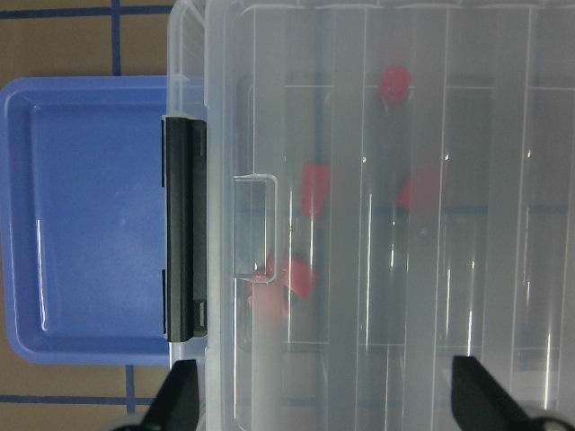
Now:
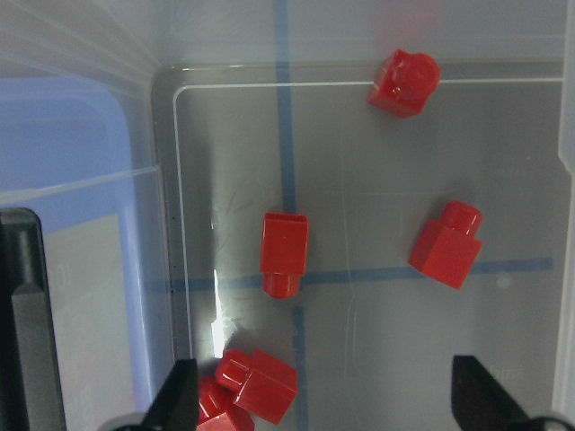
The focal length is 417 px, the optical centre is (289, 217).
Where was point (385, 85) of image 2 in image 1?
[382, 86]
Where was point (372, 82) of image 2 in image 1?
[377, 86]
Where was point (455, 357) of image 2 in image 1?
on the gripper
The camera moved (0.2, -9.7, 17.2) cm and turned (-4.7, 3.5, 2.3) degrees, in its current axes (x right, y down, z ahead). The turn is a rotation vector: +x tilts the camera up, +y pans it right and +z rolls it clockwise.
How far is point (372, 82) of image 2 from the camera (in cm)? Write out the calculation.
Match in image 1: (377, 86)
Lens distortion: small
Corrected for the turn = (377, 86) rotated by (4.7, -3.5, -2.3) degrees = (347, 46)
Shift in y = 46 - 82 = -36 px
Pixels from centre = 46 - 217 = -171 px
Depth = (focal length * move down - pixels from centre * move ahead) / shift = (417 * (-9.7) - (-171) * 17.2) / (-36) = (-4044.9 - (-2941.2)) / (-36) = -1103.7 / (-36) = 30.7 cm
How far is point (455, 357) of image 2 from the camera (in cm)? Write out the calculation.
Match in image 1: it moves with the camera, so can't triangulate
Depth ≈ 14.0 cm
